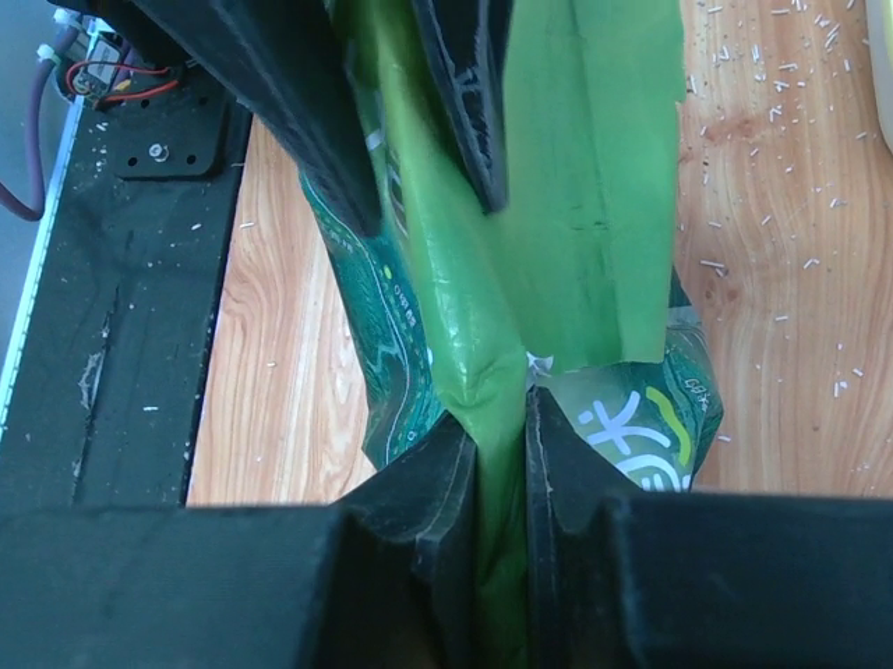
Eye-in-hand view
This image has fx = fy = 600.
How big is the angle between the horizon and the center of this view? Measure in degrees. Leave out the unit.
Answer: 71
